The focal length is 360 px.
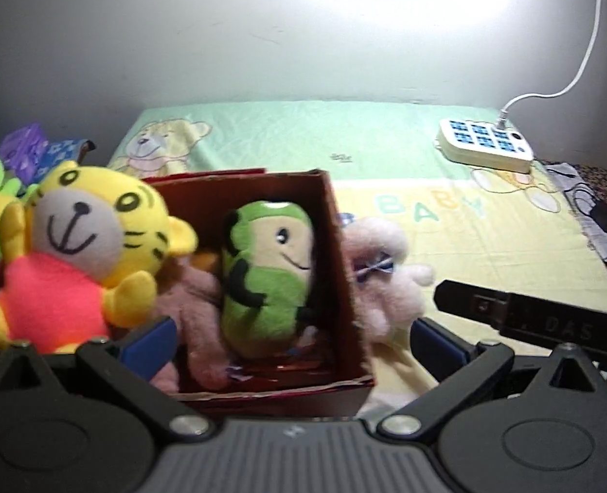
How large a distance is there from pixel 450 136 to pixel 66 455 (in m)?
0.604

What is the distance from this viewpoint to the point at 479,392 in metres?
0.070

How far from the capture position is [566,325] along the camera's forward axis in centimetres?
11.0

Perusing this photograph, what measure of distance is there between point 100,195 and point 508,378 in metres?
0.254

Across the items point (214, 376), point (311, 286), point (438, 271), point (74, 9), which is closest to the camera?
point (214, 376)

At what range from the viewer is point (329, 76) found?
63.1 centimetres

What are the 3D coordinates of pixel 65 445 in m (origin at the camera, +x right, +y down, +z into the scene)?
(-0.041, 0.035, 0.045)

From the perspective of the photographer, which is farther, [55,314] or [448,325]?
[448,325]

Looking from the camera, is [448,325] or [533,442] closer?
[533,442]

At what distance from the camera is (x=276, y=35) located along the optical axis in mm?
565

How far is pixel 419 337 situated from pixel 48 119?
0.855 metres

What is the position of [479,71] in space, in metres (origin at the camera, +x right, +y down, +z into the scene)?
(0.366, -0.357, 0.619)

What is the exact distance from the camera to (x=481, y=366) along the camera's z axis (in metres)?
0.080

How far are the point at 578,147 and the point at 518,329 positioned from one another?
96.4 cm

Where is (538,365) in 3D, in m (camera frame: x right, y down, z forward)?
(0.064, 0.033, 0.079)

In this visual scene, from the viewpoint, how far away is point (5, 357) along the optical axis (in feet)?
0.232

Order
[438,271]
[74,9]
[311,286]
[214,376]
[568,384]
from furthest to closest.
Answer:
1. [74,9]
2. [438,271]
3. [311,286]
4. [214,376]
5. [568,384]

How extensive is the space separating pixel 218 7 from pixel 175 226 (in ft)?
1.535

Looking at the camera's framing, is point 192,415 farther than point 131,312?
No

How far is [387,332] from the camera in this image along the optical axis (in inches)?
12.64

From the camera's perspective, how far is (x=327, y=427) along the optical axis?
60 mm

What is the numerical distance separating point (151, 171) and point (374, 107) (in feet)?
1.392

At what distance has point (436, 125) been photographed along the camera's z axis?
618mm
